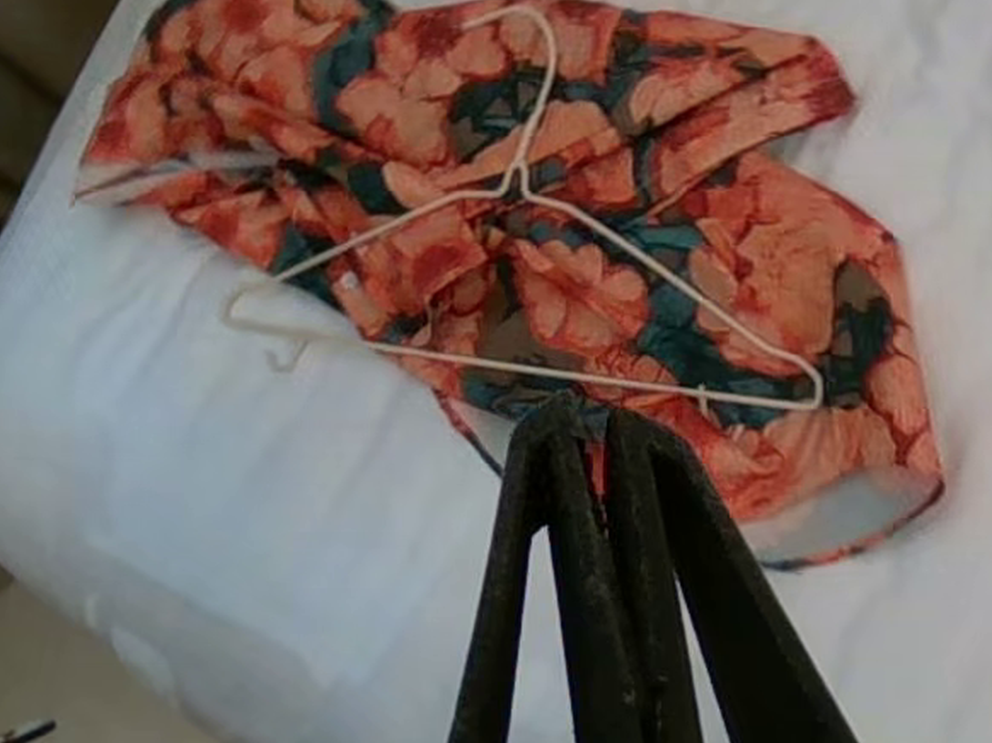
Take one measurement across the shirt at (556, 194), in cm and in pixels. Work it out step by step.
Physical size ≈ 27.5 cm
Edges: (472, 442), (621, 7)
Apparent size = √((621 - 472)² + (442 - 7)²) = 460 px
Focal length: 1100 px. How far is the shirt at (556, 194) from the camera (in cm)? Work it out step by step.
Depth = focal length × physical size / apparent size = 1100 × 27.5 / 460 = 65.8 cm
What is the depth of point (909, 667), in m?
0.571
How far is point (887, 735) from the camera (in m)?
0.566
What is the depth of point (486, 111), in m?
0.682
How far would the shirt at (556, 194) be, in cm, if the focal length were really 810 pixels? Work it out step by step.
Depth = focal length × physical size / apparent size = 810 × 27.5 / 460 = 48.4 cm
